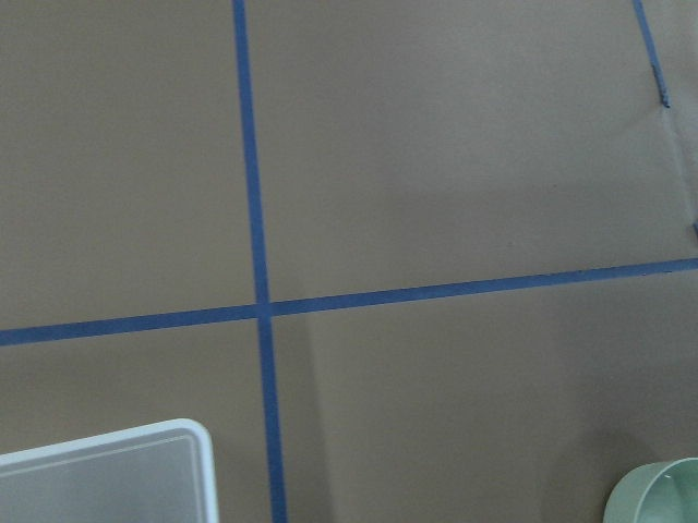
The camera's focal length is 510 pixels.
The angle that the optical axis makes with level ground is 72°.
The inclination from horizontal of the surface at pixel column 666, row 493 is 3°.
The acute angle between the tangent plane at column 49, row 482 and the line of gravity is 89°.
